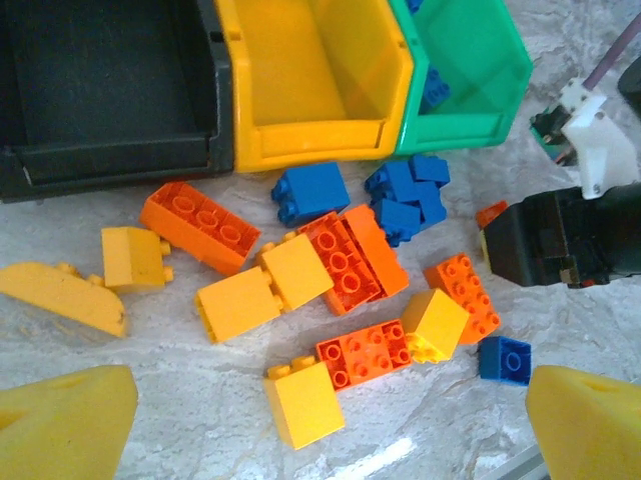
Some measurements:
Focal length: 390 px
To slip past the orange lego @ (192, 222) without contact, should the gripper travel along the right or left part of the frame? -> right
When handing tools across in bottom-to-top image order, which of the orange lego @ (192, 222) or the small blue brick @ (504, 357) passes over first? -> the small blue brick
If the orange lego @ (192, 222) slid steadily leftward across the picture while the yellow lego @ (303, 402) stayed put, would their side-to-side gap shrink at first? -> no
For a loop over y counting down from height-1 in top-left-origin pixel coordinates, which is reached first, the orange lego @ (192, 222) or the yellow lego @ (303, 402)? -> the yellow lego
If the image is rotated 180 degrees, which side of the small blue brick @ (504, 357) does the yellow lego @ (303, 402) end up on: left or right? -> right
